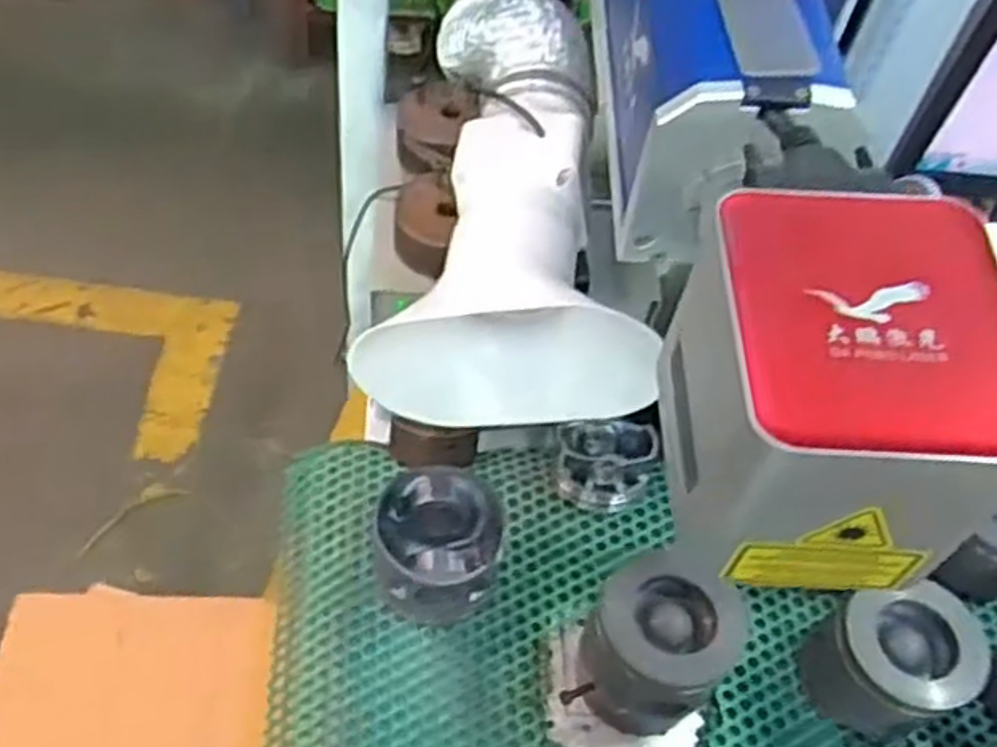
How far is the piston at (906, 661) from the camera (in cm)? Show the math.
Opposite edges: (797, 660), (991, 660)
Real size ≈ 12.7 cm
Apparent size = 991 − 797 = 194 px
Focal length ≈ 1000 px
Depth = focal length × real size ÷ apparent size = 1000 × 12.7 ÷ 194 = 65.5 cm
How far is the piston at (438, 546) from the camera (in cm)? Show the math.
Opposite edges: (438, 466), (438, 626)
Real size ≈ 11.1 cm
Apparent size = 626 − 466 = 160 px
Depth = focal length × real size ÷ apparent size = 1000 × 11.1 ÷ 160 = 69.4 cm
